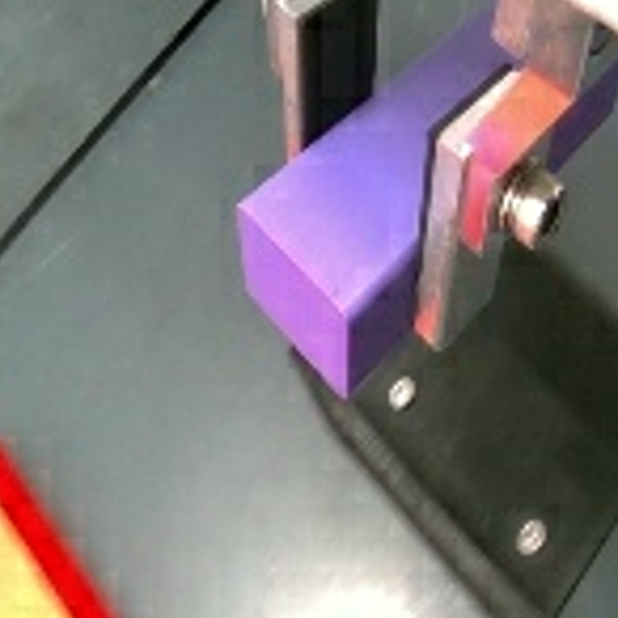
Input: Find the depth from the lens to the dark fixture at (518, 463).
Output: 28.7 cm.
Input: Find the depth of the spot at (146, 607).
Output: 31.5 cm.
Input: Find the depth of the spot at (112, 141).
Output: 41.6 cm.
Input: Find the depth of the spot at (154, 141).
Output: 40.8 cm.
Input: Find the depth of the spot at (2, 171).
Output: 39.7 cm.
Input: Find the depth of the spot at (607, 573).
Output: 27.1 cm.
